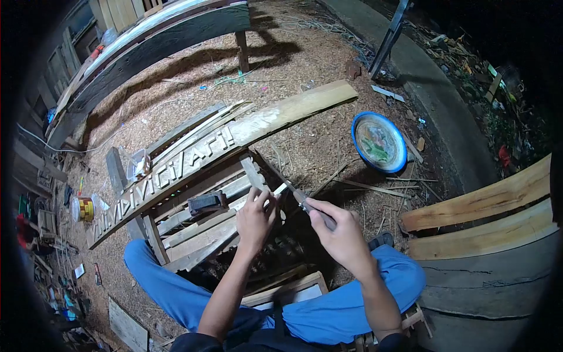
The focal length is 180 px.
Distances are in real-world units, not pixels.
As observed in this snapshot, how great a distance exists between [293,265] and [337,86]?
29.47 inches

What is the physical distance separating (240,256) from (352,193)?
0.670m

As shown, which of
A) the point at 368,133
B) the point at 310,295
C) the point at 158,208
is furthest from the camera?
the point at 368,133

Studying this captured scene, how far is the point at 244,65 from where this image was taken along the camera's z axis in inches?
38.74

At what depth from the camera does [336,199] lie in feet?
2.809

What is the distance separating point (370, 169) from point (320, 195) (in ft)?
1.054

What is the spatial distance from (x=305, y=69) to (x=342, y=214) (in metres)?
1.186

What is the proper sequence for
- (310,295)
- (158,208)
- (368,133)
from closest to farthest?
(158,208) < (310,295) < (368,133)

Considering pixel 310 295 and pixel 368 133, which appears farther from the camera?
pixel 368 133

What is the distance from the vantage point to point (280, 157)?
887 mm

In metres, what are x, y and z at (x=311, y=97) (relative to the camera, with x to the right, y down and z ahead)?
(0.065, -0.235, 0.469)

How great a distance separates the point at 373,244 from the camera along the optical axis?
69.6 cm

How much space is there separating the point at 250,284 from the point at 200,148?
0.557 metres

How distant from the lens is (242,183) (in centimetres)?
47.0

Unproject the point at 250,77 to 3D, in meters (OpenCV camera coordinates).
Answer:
(-0.250, -0.692, 1.048)

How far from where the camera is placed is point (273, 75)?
3.518 feet

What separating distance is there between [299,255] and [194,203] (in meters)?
0.553

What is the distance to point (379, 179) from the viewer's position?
890mm

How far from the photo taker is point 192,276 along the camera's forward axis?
2.092 feet

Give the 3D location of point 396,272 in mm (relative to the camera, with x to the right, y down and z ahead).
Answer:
(263, 221, 340)

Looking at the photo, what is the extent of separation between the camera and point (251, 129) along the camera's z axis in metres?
0.442

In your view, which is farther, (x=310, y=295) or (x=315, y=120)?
(x=315, y=120)
